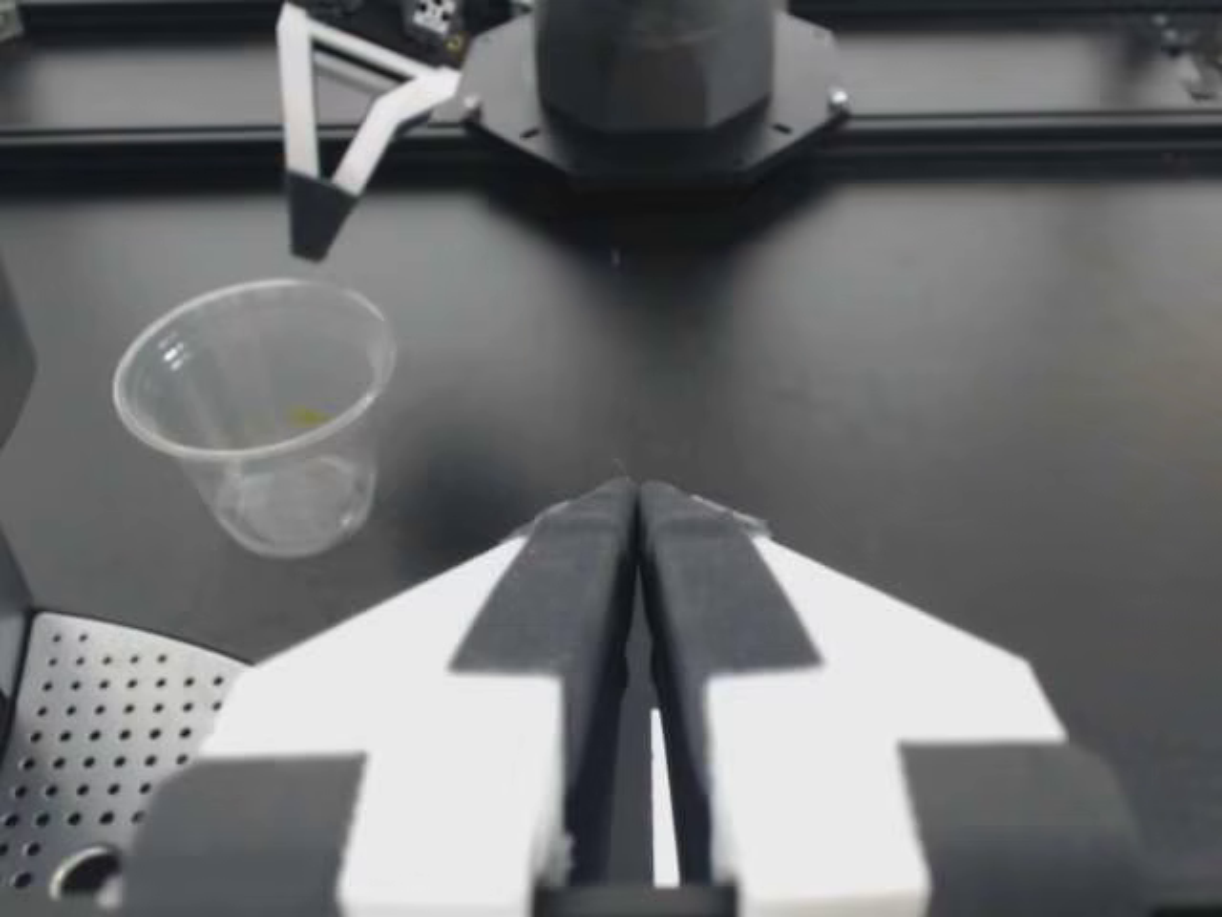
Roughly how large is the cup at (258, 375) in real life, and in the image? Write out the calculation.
Physical size ≈ 9.6 cm
Opposite edges: (188, 302), (373, 495)
Size in the image = sqrt((373 - 188)^2 + (495 - 302)^2) = 267 px
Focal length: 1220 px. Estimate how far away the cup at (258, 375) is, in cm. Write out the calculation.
Distance = focal length * physical size / size in the image = 1220 * 9.6 / 267 = 43.9 cm
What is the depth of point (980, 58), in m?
0.696
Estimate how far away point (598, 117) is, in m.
0.600
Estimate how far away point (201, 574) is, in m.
0.441
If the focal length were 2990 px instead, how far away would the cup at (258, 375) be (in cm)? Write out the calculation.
Distance = focal length * physical size / size in the image = 2990 * 9.6 / 267 = 107.5 cm
